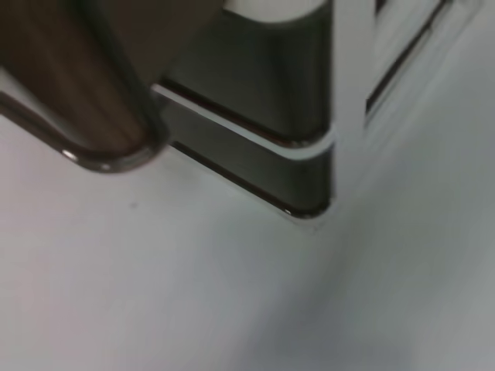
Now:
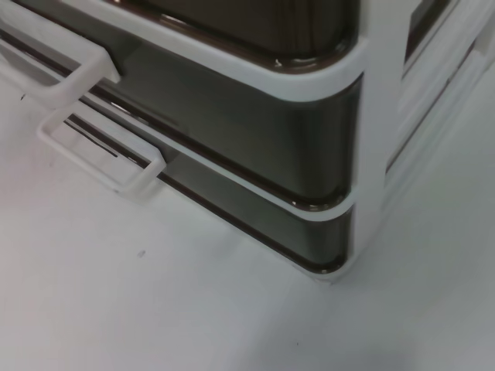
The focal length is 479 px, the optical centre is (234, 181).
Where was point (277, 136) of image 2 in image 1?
[255, 66]
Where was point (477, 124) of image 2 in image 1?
[459, 74]
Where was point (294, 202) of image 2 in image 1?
[275, 140]
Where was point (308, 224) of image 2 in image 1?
[289, 164]
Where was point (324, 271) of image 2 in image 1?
[307, 216]
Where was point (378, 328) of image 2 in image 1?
[359, 270]
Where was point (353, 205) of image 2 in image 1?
[334, 144]
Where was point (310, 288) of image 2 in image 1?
[294, 234]
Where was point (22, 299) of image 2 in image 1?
[13, 249]
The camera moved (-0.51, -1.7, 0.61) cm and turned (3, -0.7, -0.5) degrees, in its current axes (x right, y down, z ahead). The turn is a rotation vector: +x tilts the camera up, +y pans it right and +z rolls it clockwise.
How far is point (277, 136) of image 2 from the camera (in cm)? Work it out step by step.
In image 1: (255, 66)
Lens distortion: small
Corrected for the turn = (255, 66) rotated by (-3, 0.7, 0.5) degrees = (261, 92)
Parallax in y = 92 - 136 = -44 px
Pixels from centre = 92 - 181 = -89 px
Depth = (focal length × move down - pixels from centre × move ahead) / parallax = (479 × (-1.7) - (-89) × 0.61) / (-44) = (-814.3 - (-54.29)) / (-44) = -760.01 / (-44) = 17.3 cm
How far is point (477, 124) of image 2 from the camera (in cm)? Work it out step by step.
In image 1: (459, 74)
Lens distortion: small
Corrected for the turn = (459, 74) rotated by (-3, 0.7, 0.5) degrees = (465, 101)
Parallax in y = 101 - 124 = -23 px
Pixels from centre = 101 - 181 = -80 px
Depth = (focal length × move down - pixels from centre × move ahead) / parallax = (479 × (-1.7) - (-80) × 0.61) / (-23) = (-814.3 - (-48.8)) / (-23) = -765.5 / (-23) = 33.3 cm
